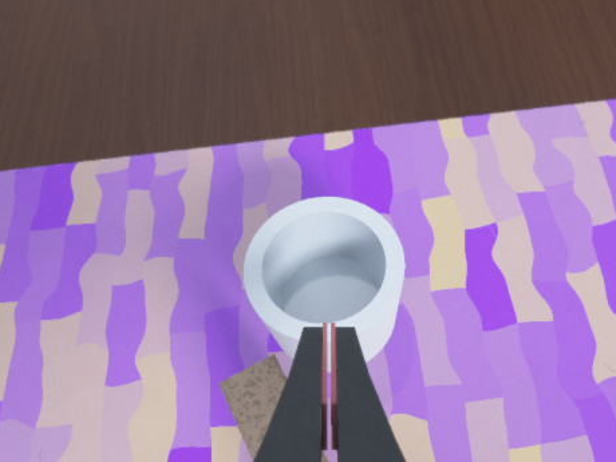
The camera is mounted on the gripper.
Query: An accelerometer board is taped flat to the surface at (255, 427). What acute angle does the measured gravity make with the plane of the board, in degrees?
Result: 90 deg.
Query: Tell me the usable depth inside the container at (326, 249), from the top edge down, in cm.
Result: 2.2 centimeters.
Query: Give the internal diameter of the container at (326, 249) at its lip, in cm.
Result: 3.1 centimeters.
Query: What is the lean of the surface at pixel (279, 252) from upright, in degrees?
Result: 4 deg.
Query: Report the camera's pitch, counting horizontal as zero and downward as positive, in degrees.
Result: 59 deg.
